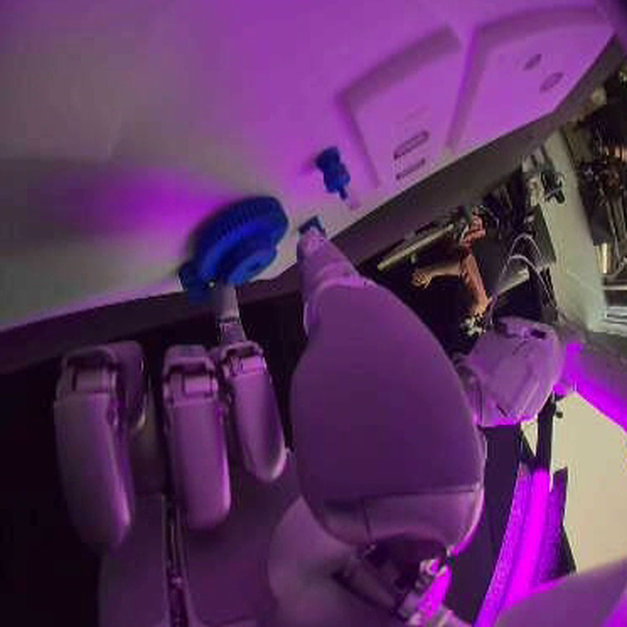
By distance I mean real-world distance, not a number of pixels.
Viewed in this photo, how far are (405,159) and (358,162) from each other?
0.04 m

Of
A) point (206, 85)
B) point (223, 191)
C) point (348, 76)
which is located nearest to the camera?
point (206, 85)

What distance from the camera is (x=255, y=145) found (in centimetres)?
8.0

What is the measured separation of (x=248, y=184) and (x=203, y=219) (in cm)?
2.9

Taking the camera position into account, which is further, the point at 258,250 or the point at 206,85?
the point at 258,250

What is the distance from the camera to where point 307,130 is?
0.09 m

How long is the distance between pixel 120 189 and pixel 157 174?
0.01m

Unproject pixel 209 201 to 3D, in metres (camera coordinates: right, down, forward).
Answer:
(-0.049, -0.043, 0.096)

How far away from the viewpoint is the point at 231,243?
0.11 metres

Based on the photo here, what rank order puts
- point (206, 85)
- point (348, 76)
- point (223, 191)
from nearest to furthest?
point (206, 85) → point (348, 76) → point (223, 191)

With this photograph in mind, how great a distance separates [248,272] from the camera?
0.13 meters

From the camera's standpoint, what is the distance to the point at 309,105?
0.07m

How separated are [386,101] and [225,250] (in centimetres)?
9.8

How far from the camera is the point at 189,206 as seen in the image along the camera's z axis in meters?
0.09

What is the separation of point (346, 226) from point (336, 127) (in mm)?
167

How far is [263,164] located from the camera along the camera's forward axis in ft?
0.31

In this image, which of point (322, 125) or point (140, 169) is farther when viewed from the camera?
point (322, 125)

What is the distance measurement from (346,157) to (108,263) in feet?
0.45

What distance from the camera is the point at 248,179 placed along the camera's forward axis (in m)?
0.10

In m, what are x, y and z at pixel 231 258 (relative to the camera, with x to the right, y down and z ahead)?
(-0.045, -0.025, 0.120)

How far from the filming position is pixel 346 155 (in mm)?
118

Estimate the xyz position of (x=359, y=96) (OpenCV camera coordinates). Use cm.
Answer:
(2.0, -6.8, 7.4)

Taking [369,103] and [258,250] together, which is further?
[258,250]
